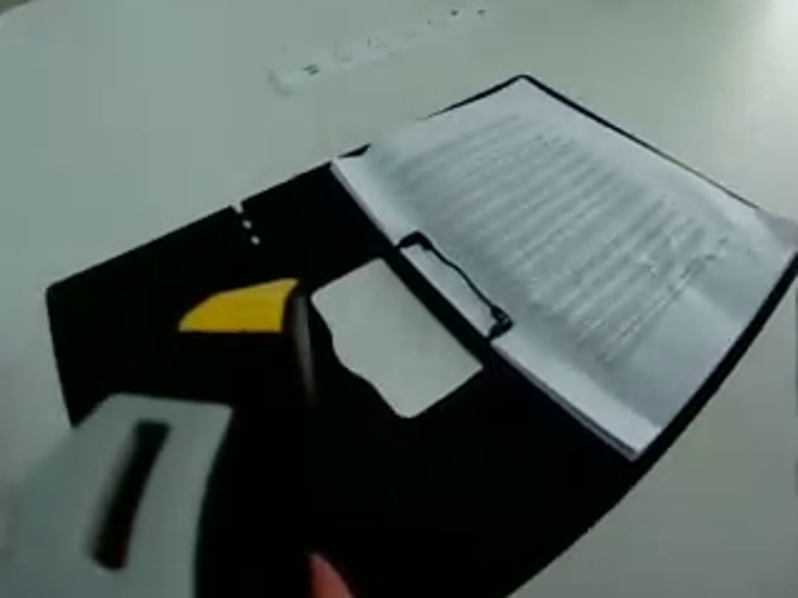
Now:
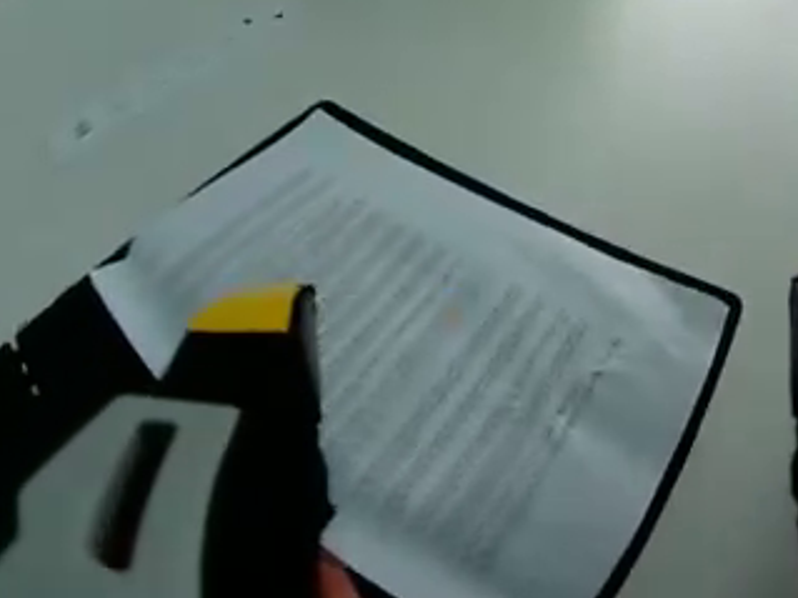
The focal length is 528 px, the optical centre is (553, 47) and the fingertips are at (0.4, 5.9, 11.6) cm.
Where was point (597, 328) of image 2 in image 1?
[712, 230]
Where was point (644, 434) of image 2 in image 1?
[736, 299]
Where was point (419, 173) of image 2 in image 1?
[599, 127]
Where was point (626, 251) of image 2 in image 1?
[734, 193]
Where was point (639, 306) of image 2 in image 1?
[741, 222]
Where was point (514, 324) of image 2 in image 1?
[658, 219]
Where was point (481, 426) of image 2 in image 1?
[629, 275]
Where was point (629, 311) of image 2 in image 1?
[734, 224]
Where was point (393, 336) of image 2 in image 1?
[576, 217]
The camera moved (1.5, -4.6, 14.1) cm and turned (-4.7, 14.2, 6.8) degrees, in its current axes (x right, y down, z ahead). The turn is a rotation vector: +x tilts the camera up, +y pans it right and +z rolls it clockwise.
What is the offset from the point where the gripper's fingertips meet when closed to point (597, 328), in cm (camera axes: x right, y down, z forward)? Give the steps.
In image 1: (712, 230)
Lens distortion: too large to triangulate
Estimated depth ≈ 23.0 cm
Right of the camera ≈ 2.2 cm
Down from the camera ≈ 13.6 cm
From the fingertips = (right, down, depth) − fingertips = (2.2, 13.6, 23.0) − (0.4, 5.9, 11.6) = (1.8, 7.7, 11.4) cm
Would the fingertips close on that exact spot? no
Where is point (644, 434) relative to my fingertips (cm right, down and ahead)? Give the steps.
In image 1: (736, 299)
Lens distortion: too large to triangulate
Estimated depth ≈ 18.3 cm
Right of the camera ≈ 4.0 cm
Down from the camera ≈ 16.9 cm
From the fingertips = (right, down, depth) − fingertips = (4.0, 16.9, 18.3) − (0.4, 5.9, 11.6) = (3.6, 11.0, 6.7) cm
Would the fingertips close on that exact spot? no
